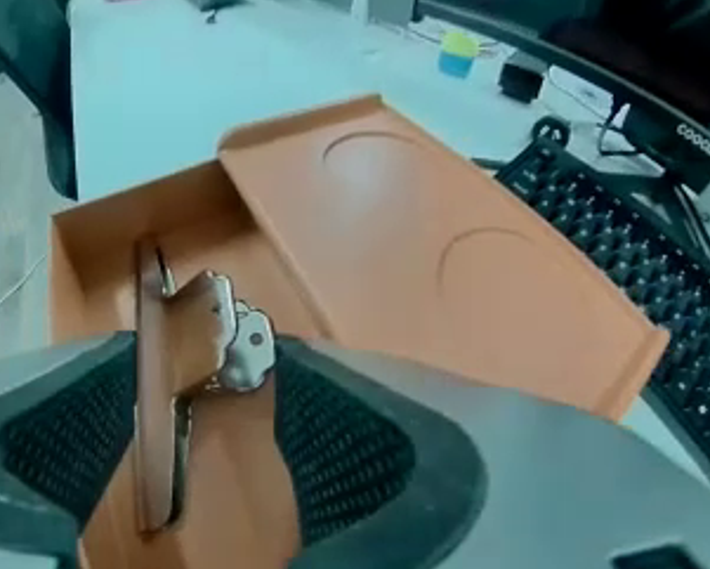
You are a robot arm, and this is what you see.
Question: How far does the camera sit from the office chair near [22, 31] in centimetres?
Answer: That's 36.8 centimeters.

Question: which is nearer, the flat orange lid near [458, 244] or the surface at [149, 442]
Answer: It looks like the surface at [149, 442] is nearer.

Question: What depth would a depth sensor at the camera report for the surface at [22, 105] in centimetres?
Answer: Looks like 140.9 centimeters.

